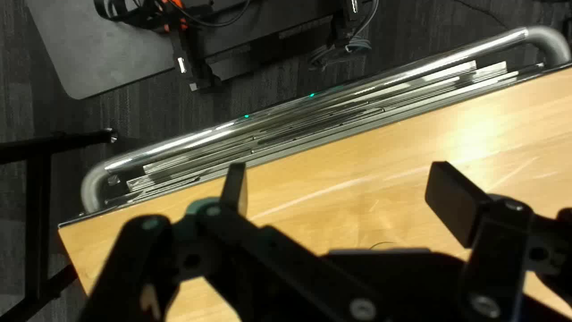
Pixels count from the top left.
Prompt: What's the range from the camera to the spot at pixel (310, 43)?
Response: 123.8 centimetres from the camera.

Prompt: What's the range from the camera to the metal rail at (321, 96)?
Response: 41.9 centimetres from the camera.

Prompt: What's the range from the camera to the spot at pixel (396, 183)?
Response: 41.4 centimetres from the camera.

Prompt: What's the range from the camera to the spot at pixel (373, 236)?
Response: 42.2 centimetres from the camera.

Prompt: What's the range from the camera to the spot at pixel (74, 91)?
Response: 46.9 centimetres from the camera.

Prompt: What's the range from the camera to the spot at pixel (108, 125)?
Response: 133.1 centimetres from the camera.

